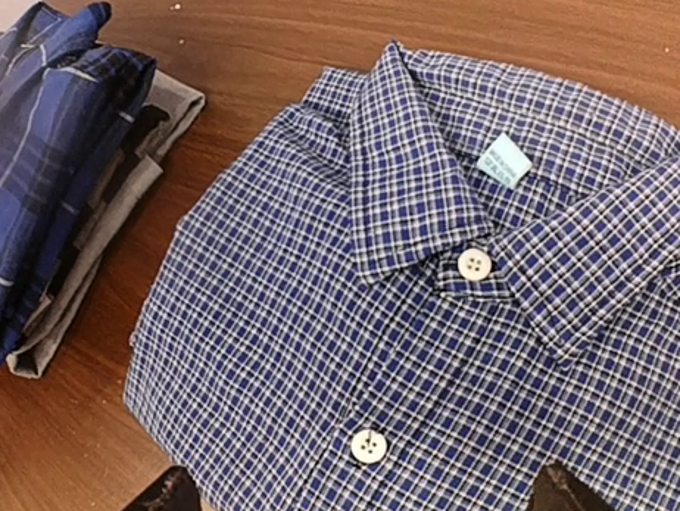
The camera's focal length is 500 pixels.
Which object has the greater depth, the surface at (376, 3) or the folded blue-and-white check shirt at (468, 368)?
The surface at (376, 3), by depth.
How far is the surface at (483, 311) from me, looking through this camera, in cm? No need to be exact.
Roughly 18 cm from the viewpoint.
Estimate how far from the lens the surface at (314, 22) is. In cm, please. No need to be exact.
Its depth is about 31 cm.
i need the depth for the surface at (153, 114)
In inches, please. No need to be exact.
Estimated at 12 in.
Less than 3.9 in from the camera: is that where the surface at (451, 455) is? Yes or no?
no
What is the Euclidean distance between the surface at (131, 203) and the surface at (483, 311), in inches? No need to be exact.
Looks like 9 in.
